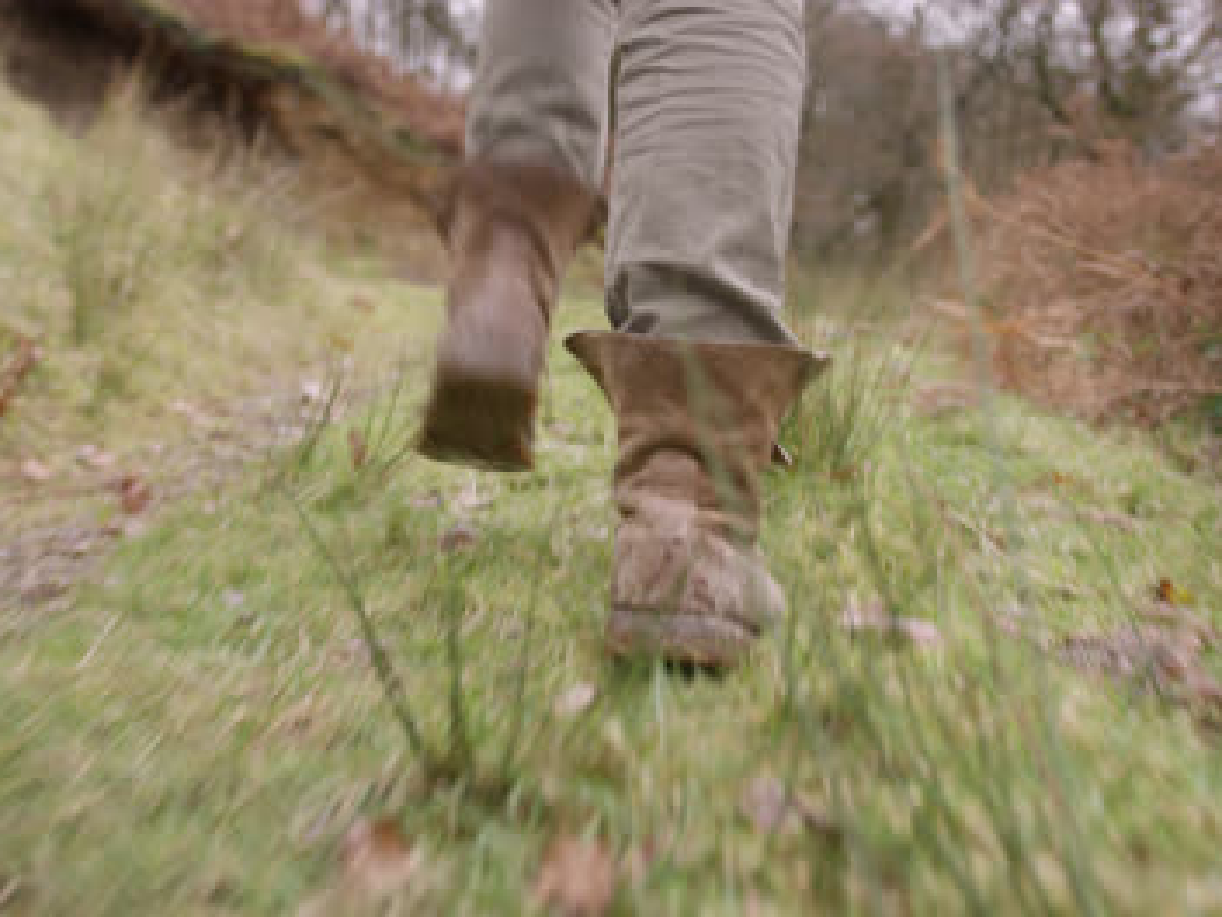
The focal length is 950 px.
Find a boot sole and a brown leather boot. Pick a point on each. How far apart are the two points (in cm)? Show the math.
Boot sole: pixel (678, 640), depth ≈ 53.3 cm
Brown leather boot: pixel (692, 491), depth ≈ 60.2 cm
Offset across the image ≈ 8.2 cm
Depth offset = 60.2 - 53.3 = 6.9 cm
Total distance = √(offset across the image² + depth offset²) = √(8.2² + 6.9²) = 10.7 cm
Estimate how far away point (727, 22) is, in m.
0.64
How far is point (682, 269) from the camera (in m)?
0.61
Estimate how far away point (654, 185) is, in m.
0.63
